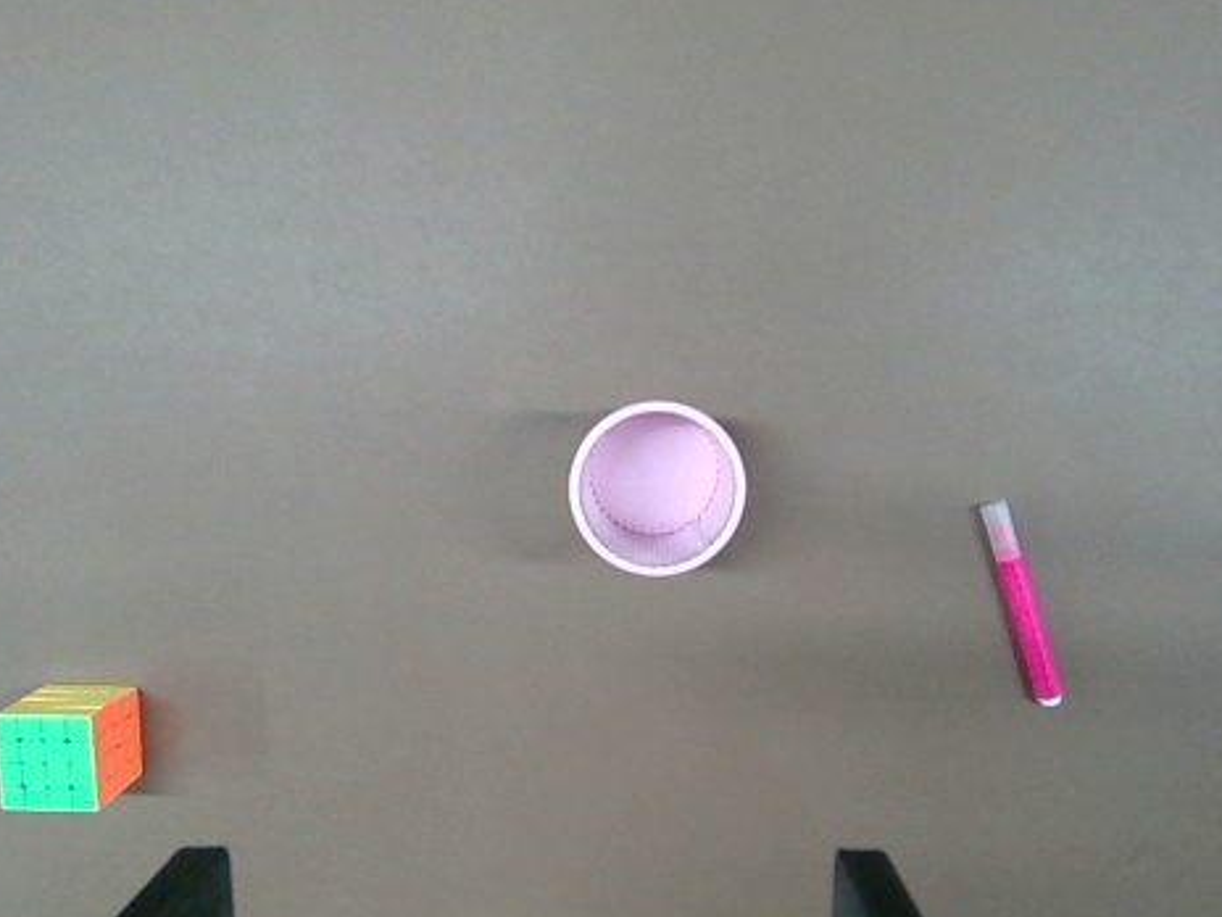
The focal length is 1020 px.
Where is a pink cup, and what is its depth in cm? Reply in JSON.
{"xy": [657, 486], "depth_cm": 61.5}
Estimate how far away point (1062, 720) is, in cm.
63.4
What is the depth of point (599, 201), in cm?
59.5
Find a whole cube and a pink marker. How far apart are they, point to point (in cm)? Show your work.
Whole cube: pixel (67, 744), depth ≈ 59.7 cm
Pink marker: pixel (996, 517), depth ≈ 61.2 cm
Gap across the image ≈ 56.8 cm
Depth gap = 61.2 - 59.7 = 1.5 cm
Distance = √(gap across the image² + depth gap²) = √(56.8² + 1.5²) = 56.8 cm
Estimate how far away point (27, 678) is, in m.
0.652
